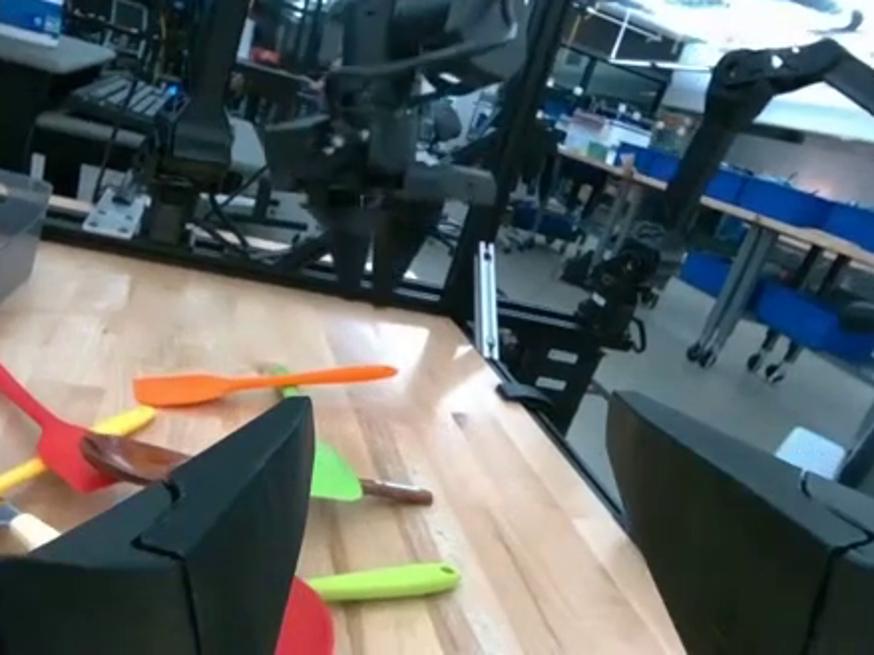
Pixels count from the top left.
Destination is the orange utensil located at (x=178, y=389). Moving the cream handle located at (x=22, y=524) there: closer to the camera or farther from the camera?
Farther

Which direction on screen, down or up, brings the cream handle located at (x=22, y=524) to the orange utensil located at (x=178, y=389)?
Up

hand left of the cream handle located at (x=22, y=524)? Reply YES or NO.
NO

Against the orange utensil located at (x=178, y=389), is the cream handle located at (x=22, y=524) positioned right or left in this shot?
Left

